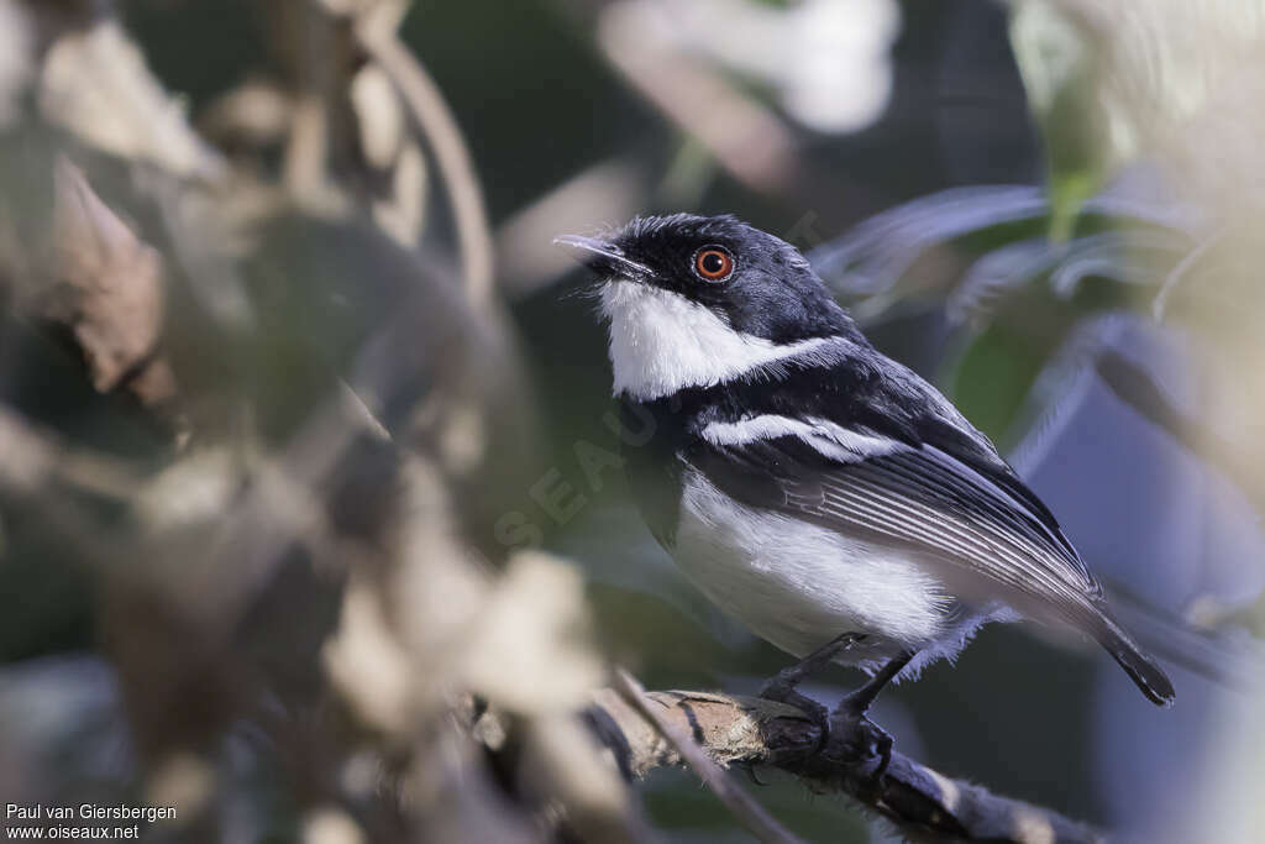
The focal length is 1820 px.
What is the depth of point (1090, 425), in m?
0.214
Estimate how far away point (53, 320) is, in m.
0.210
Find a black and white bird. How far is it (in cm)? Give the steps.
Location: (820, 462)
Edges: (562, 240), (1169, 700)
Apparent size = sqrt((1169 - 562)^2 + (700 - 240)^2) = 762 px
True size ≈ 9.6 cm
Depth = focal length * true size / apparent size = 1820 * 9.6 / 762 = 22.9 cm
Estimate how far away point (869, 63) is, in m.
0.277
